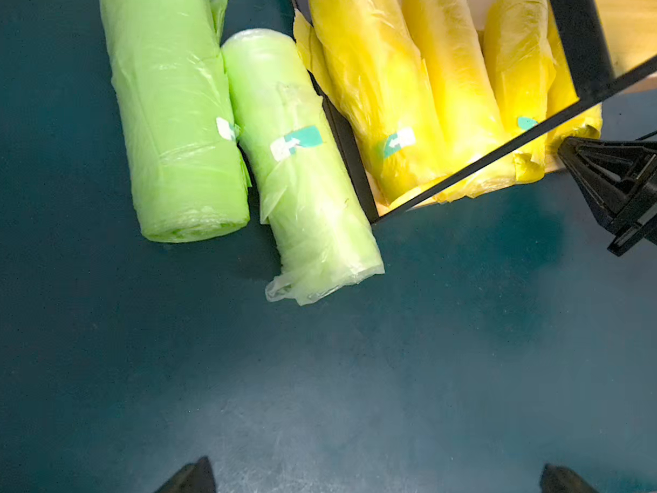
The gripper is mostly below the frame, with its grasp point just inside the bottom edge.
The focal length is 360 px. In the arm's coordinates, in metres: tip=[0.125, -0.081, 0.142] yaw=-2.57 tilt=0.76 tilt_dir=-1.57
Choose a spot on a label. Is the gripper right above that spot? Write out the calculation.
Label: at (298, 143)
Where the gripper would land: (271, 404)
Gap right in the image ≈ -0.001 m
Gap up in the image ≈ 0.133 m
Image right, in the arm's axes = (cos(yaw), sin(yaw)) = (cos(-2.57), sin(-2.57)) = (-0.841, -0.541)
Image up, in the arm's axes = (-sin(yaw), cos(yaw)) = (0.541, -0.841)
Move = gap right * image right + gap up * image up = -0.001 * (-0.841, -0.541) + 0.133 * (0.541, -0.841) = (0.073, -0.111) m
Goal = tip + move = (0.125, -0.081) + (0.073, -0.111) = (0.198, -0.192) m
Distance to move = sqrt(0.073^2 + (-0.111)^2) = 0.133 m
Lined up (within 0.02 m)? 0.133 >= 0.02, so no
